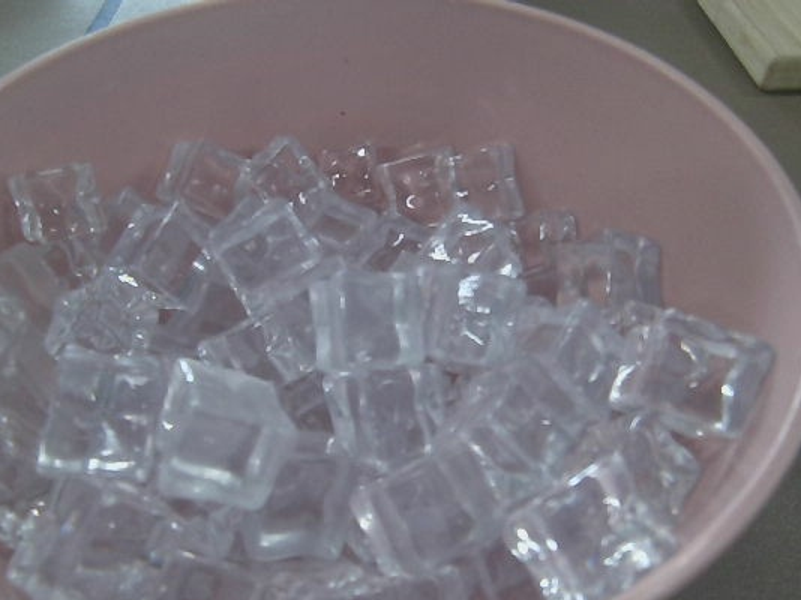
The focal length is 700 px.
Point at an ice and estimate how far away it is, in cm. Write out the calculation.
Pixel: (227, 435)
Edge pixels: (159, 422), (287, 456)
Span in pixels = sqrt((287 - 159)^2 + (456 - 422)^2) = 132 px
True span: about 2.6 cm
Distance = focal length * true span / span in pixels = 700 * 2.6 / 132 = 13.8 cm
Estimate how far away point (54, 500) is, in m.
0.127
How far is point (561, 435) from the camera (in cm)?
14.2
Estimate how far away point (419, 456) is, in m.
0.148
